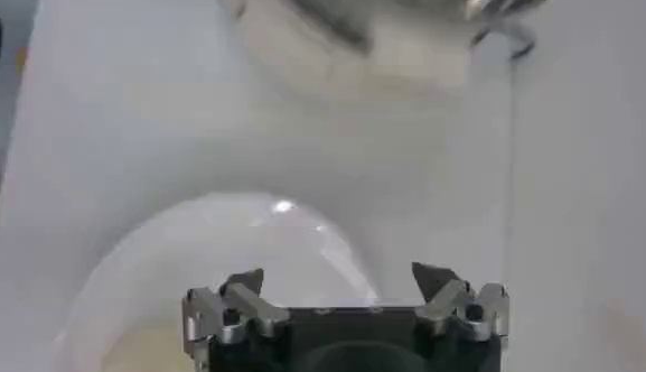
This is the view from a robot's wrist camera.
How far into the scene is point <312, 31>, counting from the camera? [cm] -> 29.3 cm
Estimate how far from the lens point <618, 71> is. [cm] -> 41.3 cm
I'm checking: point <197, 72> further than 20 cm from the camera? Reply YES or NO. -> YES
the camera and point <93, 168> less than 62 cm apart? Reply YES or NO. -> YES
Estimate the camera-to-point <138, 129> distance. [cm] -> 36.5 cm
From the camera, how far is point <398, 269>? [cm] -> 45.0 cm
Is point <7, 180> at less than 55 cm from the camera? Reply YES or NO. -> YES
